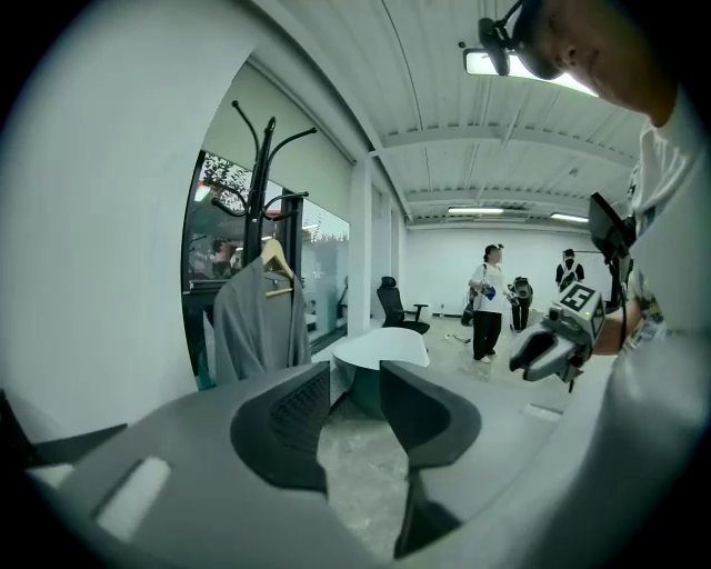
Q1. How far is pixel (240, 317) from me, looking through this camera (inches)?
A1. 11.0

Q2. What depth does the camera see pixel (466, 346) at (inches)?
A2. 92.9

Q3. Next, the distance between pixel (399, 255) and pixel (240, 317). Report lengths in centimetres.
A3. 335.6

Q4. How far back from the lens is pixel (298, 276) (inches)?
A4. 45.8

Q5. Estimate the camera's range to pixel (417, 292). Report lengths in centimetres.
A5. 429.4

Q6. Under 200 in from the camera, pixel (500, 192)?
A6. Yes

